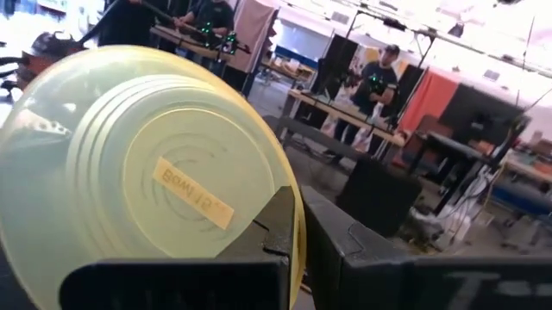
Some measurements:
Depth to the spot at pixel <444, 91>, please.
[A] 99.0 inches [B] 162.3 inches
[B] 162.3 inches
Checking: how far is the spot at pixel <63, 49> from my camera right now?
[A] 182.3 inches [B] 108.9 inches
[B] 108.9 inches
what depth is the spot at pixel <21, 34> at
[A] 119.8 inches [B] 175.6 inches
[A] 119.8 inches
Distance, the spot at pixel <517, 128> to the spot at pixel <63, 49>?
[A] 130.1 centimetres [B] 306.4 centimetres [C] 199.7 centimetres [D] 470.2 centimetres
[D] 470.2 centimetres
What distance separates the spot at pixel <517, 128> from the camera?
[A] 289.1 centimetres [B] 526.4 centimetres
[A] 289.1 centimetres
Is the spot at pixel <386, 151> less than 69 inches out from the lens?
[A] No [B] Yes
[A] No
